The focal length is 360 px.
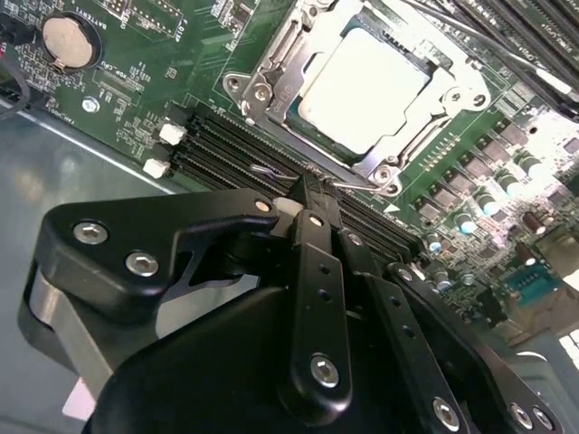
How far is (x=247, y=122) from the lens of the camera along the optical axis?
168 mm

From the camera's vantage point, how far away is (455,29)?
0.463 feet

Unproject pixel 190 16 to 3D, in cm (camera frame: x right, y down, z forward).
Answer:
(-4.0, -8.1, 14.5)

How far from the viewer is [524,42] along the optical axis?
0.467 feet

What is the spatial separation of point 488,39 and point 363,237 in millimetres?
109

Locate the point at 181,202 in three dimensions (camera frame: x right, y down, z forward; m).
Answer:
(-0.028, -0.003, 0.093)

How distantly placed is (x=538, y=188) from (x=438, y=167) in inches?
2.13

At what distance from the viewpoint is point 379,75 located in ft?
0.48

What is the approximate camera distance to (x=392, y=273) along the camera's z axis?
115mm

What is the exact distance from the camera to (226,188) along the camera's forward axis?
18.9cm

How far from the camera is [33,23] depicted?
0.15m

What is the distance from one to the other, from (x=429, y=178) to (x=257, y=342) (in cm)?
14.2

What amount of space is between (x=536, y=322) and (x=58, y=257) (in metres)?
0.24

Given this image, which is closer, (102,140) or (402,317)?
(402,317)

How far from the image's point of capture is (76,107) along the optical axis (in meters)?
0.17

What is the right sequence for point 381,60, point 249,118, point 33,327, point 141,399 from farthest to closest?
1. point 249,118
2. point 381,60
3. point 33,327
4. point 141,399

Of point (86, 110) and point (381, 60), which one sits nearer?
point (381, 60)

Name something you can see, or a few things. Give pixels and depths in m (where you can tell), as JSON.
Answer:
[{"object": "cpu", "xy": [362, 86], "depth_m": 0.149}, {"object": "green board", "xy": [137, 100], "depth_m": 0.166}, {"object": "long black connectors", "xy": [213, 146], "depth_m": 0.172}, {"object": "thin wire lever", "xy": [262, 168]}, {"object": "cover", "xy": [288, 81], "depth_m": 0.151}]
